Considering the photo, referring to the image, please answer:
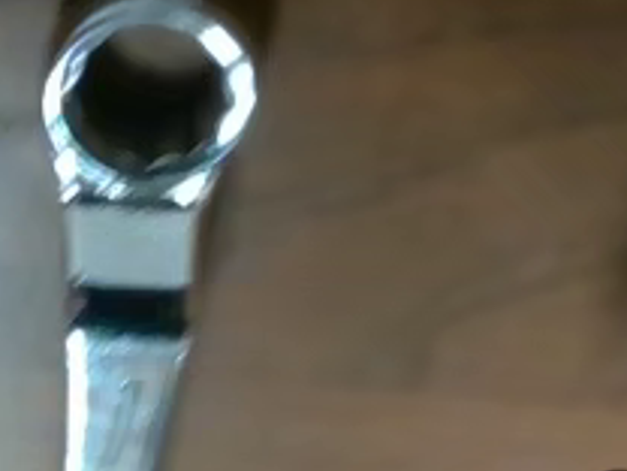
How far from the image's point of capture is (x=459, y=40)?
96mm

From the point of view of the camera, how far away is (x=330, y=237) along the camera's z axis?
10.5 cm

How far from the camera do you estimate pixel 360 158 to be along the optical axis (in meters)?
0.10

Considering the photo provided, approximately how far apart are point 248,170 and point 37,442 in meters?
0.04

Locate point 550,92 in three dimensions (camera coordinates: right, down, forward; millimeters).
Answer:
(22, -14, 101)

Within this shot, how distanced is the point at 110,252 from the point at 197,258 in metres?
0.01

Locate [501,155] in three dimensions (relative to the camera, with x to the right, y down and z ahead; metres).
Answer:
(0.018, -0.008, 0.104)

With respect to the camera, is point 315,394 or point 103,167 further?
point 315,394

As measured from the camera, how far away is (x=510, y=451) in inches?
5.09

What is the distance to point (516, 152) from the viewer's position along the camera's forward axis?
10.4 cm

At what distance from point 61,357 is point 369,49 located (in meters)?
0.05

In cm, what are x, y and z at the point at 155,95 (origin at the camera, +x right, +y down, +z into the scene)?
(-1.4, -1.3, 8.8)

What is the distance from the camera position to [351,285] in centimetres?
10.9

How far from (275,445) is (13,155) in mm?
50

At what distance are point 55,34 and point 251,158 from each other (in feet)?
0.08

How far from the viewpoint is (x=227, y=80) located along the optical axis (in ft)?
0.28

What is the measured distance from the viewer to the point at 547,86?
101mm

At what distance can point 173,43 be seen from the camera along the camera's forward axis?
8.5 centimetres

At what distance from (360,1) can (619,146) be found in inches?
1.28
